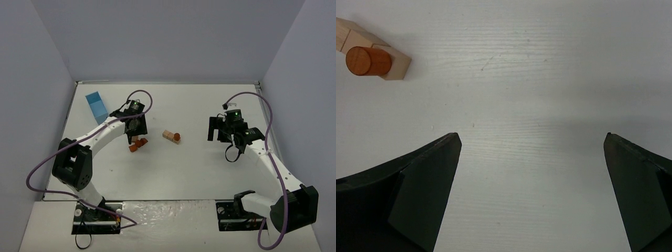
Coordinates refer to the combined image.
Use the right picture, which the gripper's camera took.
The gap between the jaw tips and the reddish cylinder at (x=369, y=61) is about 7 inches.
